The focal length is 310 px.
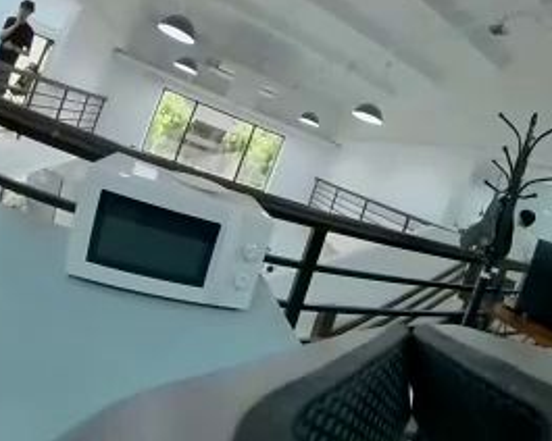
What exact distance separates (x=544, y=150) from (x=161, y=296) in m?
4.506

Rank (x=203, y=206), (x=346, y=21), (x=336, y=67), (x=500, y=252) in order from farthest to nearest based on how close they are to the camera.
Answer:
(x=336, y=67), (x=346, y=21), (x=500, y=252), (x=203, y=206)

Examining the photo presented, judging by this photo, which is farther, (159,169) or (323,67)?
(323,67)

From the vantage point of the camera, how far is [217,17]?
5569 mm

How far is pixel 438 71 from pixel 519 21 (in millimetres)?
2161

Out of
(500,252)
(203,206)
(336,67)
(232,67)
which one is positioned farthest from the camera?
(232,67)

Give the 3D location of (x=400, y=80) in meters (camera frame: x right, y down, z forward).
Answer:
(2.258, -2.727, 5.331)

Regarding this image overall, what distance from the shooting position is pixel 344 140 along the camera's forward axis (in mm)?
7021

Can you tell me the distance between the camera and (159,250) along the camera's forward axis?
0.765 meters

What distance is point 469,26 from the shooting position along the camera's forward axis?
300.2cm

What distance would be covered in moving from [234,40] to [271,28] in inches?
57.15

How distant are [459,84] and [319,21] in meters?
2.677

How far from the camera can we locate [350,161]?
6596mm

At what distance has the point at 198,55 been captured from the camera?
667.4cm

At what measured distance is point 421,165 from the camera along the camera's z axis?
203.33 inches

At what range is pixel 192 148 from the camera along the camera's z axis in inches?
286.15

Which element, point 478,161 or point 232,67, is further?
point 232,67

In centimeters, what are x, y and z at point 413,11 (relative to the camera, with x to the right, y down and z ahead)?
(166.7, -287.2, 341.5)

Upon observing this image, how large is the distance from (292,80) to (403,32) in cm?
309.1

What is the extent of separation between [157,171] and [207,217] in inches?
9.50

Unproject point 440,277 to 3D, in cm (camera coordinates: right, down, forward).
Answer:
(195.4, 77.1, 351.3)

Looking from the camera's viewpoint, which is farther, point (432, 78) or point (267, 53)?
point (267, 53)

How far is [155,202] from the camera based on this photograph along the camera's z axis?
0.731 meters
